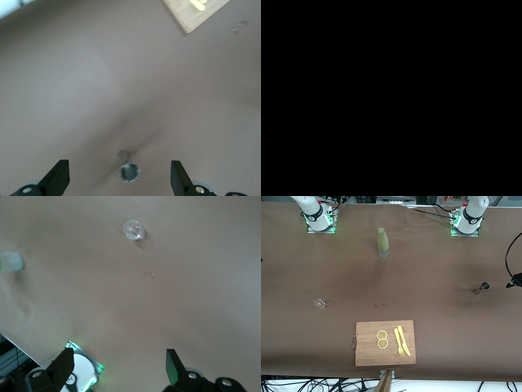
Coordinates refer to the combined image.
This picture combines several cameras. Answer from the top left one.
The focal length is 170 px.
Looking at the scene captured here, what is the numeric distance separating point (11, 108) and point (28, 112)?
0.043m

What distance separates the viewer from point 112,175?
1.733 ft

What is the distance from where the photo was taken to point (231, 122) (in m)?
0.609

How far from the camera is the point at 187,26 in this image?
54.6 centimetres

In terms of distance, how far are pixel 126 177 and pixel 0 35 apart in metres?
0.536

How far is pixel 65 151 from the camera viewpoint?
498mm

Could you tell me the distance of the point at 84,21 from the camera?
50.0cm

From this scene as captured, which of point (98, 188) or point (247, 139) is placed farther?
point (247, 139)

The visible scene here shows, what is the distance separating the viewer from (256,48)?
0.622 meters

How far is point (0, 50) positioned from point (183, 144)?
608 millimetres

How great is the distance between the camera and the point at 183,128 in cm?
57.3

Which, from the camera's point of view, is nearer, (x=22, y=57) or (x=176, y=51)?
(x=22, y=57)

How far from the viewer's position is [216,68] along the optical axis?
1.938ft

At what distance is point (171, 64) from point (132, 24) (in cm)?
17.5

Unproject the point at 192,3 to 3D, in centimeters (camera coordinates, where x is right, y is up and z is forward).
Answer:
(19.7, 30.2, 54.3)

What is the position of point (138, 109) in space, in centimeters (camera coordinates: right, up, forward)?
(2.6, -3.6, 54.0)

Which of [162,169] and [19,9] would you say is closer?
[19,9]
